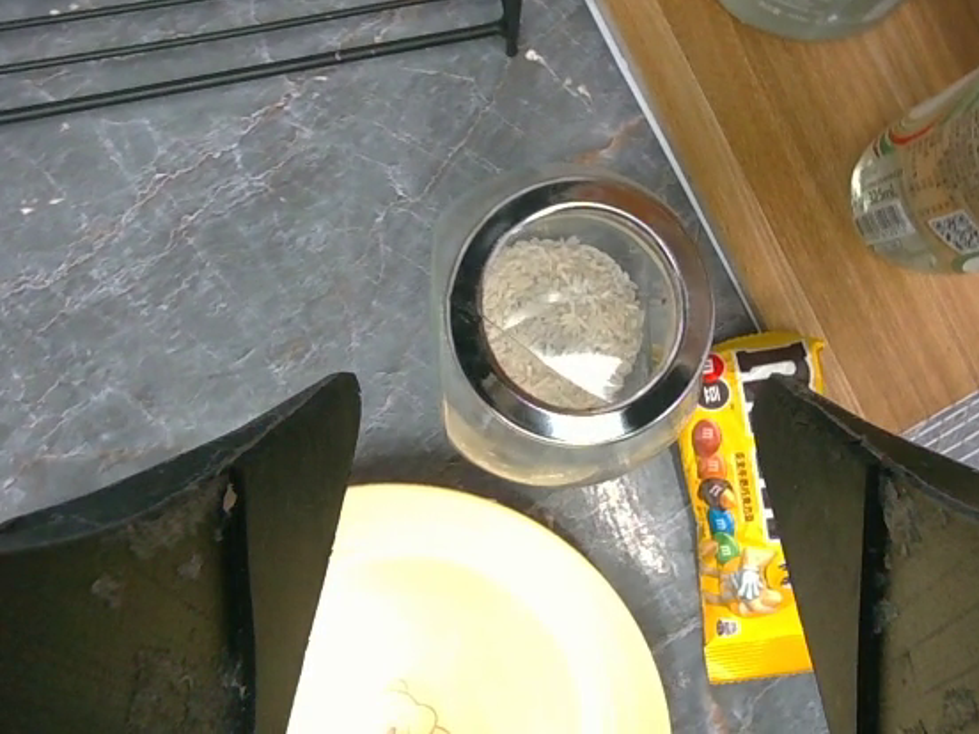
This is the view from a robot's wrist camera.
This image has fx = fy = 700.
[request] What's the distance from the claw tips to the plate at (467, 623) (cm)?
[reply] Roughly 14.9cm
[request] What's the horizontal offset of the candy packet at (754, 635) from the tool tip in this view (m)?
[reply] Right: 0.075m
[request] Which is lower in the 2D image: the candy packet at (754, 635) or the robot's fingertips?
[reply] The candy packet at (754, 635)
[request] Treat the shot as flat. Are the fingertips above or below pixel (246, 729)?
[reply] Above
